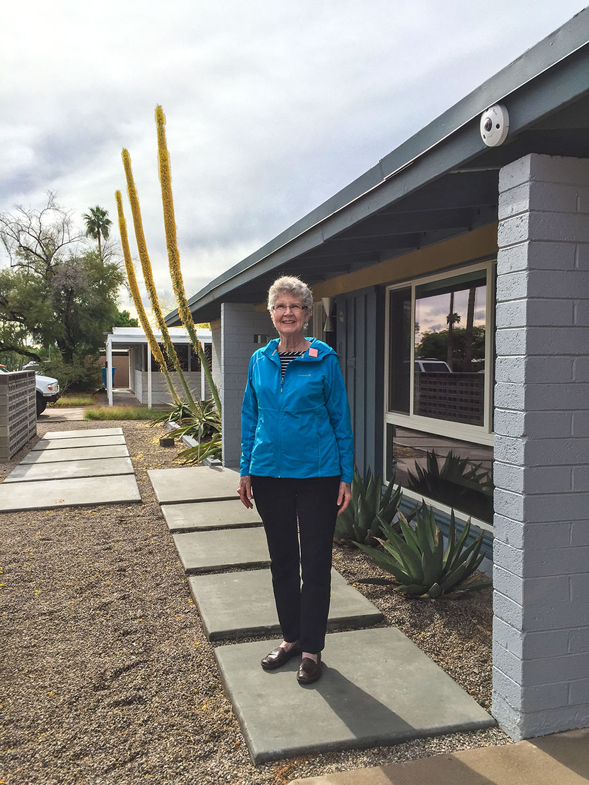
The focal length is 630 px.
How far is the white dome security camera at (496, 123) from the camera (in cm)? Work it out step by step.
Endpoints: (495, 104), (495, 147)
Real size ~ 14.8 cm
Size in the image = 147 - 104 = 43 px
Depth = focal length * real size / size in the image = 630 * 14.8 / 43 = 216.8 cm
